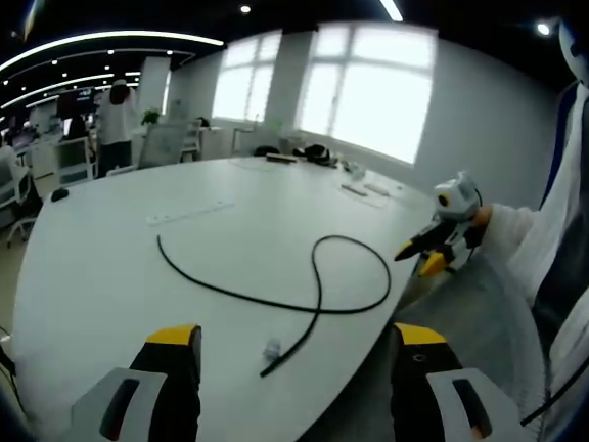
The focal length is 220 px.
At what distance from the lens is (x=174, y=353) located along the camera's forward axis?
69 mm

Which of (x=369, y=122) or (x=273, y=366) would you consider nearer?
(x=273, y=366)

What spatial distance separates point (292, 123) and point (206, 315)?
290.6 centimetres

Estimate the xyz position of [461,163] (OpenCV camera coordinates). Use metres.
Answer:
(1.720, -0.619, 1.680)

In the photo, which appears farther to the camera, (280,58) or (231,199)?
(280,58)

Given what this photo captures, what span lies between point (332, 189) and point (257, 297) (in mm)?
815

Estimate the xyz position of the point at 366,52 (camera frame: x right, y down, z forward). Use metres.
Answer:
(0.858, -2.034, 1.905)

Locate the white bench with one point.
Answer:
(108, 261)

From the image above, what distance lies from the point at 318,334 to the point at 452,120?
2.392 metres

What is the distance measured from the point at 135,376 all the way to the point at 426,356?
0.387 feet

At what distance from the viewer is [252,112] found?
124.33 inches

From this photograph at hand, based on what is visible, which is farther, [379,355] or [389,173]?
[389,173]

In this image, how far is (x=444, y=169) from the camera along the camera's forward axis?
6.000ft

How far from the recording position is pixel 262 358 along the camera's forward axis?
10.31 inches

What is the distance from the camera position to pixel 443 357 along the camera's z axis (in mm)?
61

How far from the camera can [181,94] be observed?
13.637 feet

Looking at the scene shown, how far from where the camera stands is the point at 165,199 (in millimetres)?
642

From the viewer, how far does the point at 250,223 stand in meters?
0.609
